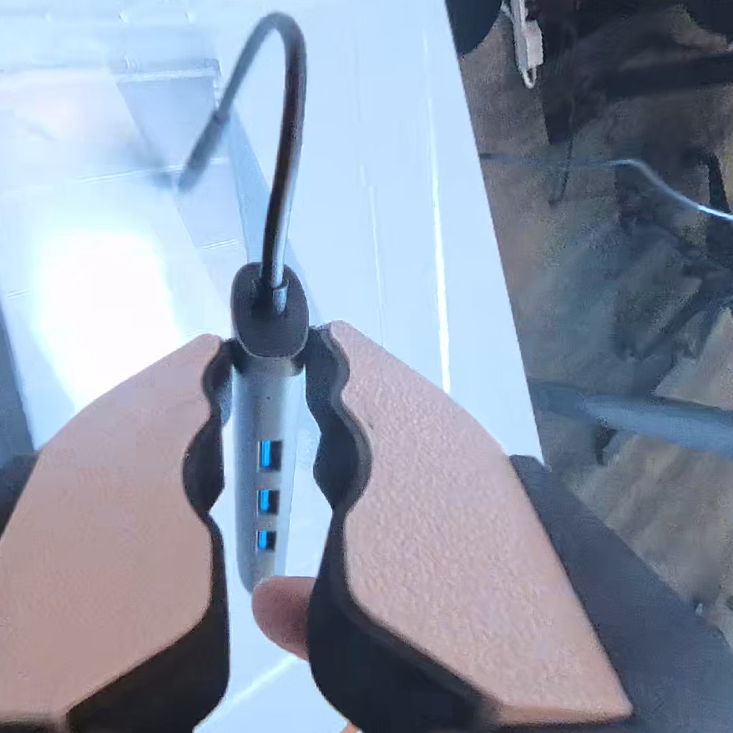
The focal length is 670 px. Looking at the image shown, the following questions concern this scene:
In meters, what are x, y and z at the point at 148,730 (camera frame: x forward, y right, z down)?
(0.066, -0.023, 0.038)

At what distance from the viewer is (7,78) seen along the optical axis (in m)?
0.22

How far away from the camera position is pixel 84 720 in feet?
0.19

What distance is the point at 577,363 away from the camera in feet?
6.61

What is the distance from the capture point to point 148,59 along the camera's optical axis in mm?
249

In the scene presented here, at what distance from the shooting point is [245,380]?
0.13m

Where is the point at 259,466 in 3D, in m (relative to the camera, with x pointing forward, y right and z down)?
(0.152, -0.026, 0.023)

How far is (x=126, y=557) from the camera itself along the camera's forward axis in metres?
0.07

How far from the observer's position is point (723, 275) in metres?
2.10

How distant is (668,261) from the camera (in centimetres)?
228.7

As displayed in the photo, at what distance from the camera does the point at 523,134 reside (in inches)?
64.54
